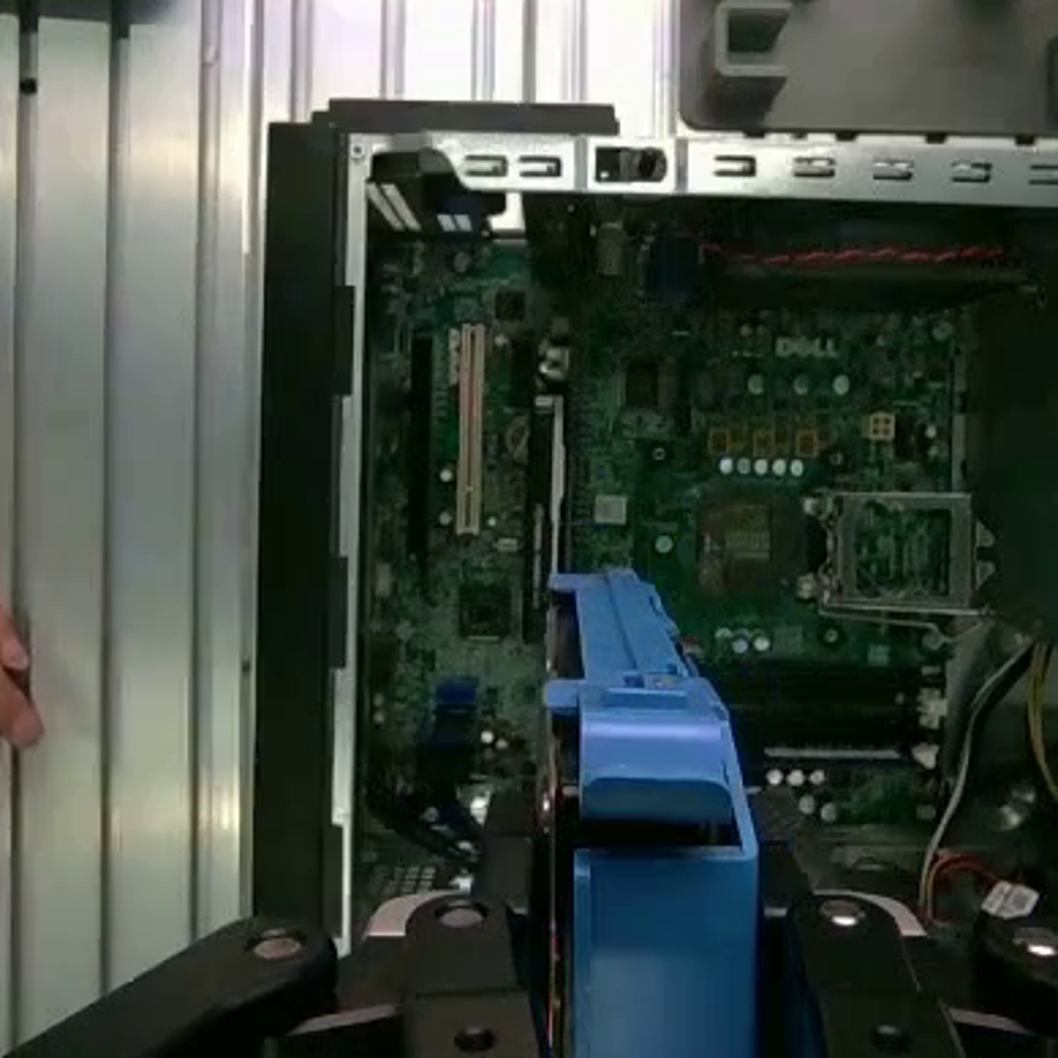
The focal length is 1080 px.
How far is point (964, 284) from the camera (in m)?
0.33
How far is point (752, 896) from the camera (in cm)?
12.5
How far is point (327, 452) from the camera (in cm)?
29.8
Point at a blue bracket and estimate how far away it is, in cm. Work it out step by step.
Pixel: (667, 904)
Opposite edges: (580, 828), (748, 814)
Span in the image = sqrt((748 - 580)^2 + (828 - 814)^2) = 169 px
True span ≈ 2.1 cm
Depth = focal length * true span / span in the image = 1080 * 2.1 / 169 = 13.4 cm
